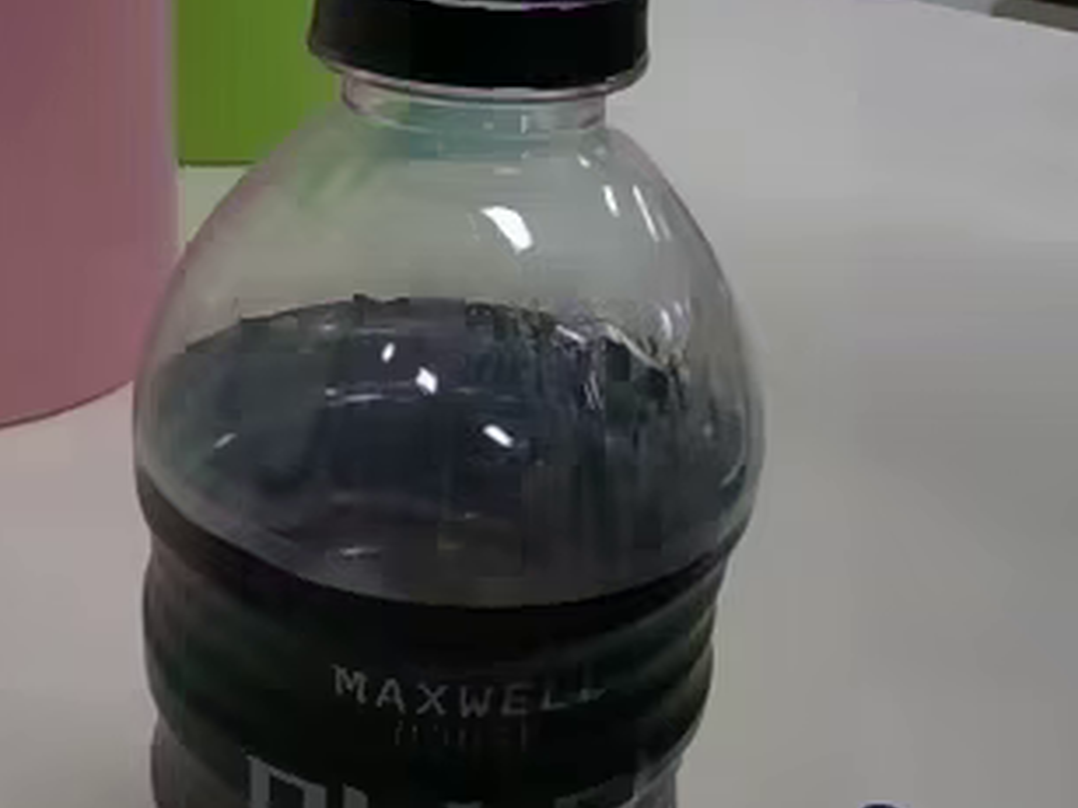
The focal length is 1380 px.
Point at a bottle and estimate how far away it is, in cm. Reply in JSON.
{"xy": [446, 641], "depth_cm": 13.1}
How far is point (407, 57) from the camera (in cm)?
12.1
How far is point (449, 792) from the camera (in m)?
0.140
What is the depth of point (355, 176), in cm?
13.1
